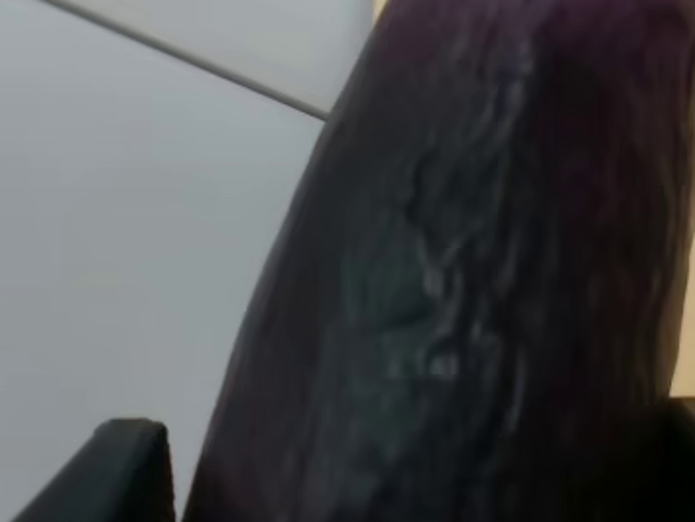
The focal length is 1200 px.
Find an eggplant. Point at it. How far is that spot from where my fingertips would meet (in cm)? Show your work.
Where the fingertips would meet: pixel (414, 498), depth ≈ 12.0 cm
Eggplant: pixel (510, 237), depth ≈ 9.4 cm
Forward = object depth − fingertip depth = 9.4 − 12.0 = -2.6 cm
Right of the fingertips ≈ 0.7 cm
Down from the fingertips ≈ -2.6 cm
Straight-line distance = √(forward² + right² + down²) = √((-2.6)² + 0.7² + (-2.6)²) = 3.7 cm
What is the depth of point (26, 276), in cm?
39.6
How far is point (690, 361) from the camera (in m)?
0.323
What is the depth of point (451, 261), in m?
0.093
